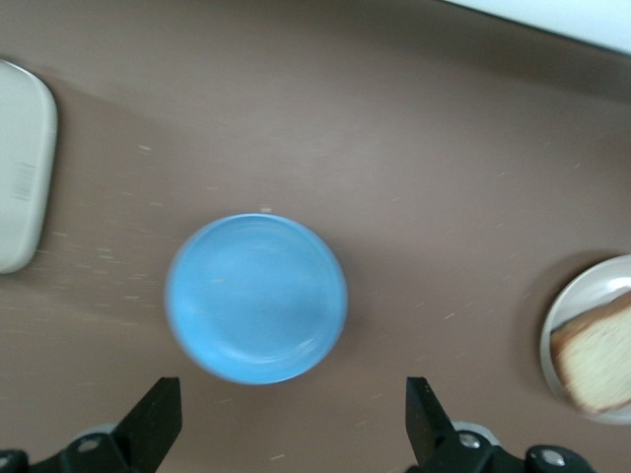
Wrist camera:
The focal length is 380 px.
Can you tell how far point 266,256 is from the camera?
Approximately 443 mm
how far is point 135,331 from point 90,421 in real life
Approximately 136 mm
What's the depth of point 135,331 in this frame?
Approximately 464 mm
